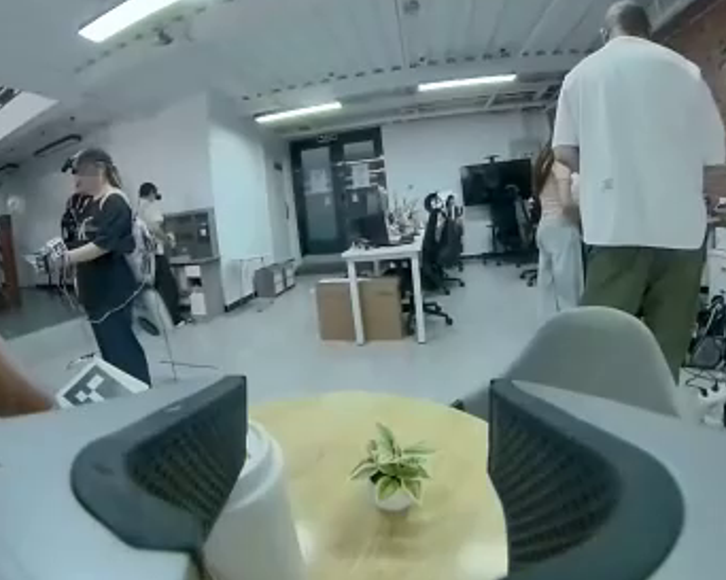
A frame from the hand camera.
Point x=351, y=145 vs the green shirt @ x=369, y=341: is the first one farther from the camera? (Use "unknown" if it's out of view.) unknown
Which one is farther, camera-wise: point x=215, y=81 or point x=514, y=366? point x=215, y=81
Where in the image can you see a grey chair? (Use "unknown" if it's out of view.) x=599, y=351
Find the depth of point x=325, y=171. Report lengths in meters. about 4.84 meters
